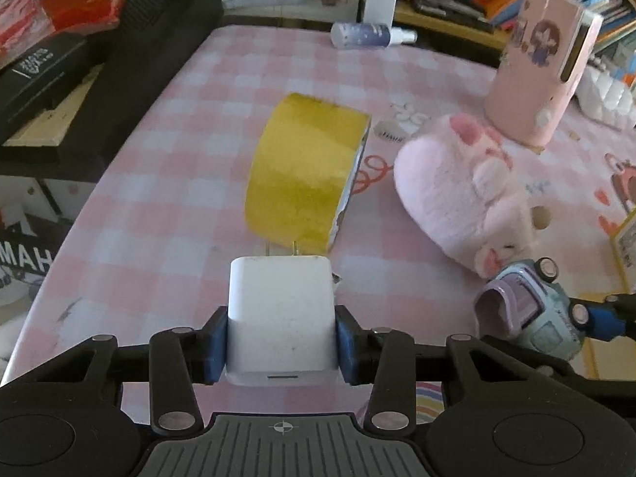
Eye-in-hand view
[request] In the real world, how wide is the yellow tape roll near (311, 144)?
[A] 4.5 cm
[B] 7.1 cm
[reply] [A]
[request] Determine whether the white charger block near (282, 340) is narrower than 6 cm.
[A] Yes
[B] No
[reply] [A]
[request] Estimate depth: the yellow tape roll near (311, 144).
[A] 15.8 cm
[B] 3.6 cm
[C] 5.9 cm
[D] 9.6 cm
[reply] [A]
[request] Could you tell me how long the yellow tape roll near (311, 144) is in the real world?
[A] 4.6 cm
[B] 7.3 cm
[C] 18.5 cm
[D] 11.6 cm
[reply] [B]
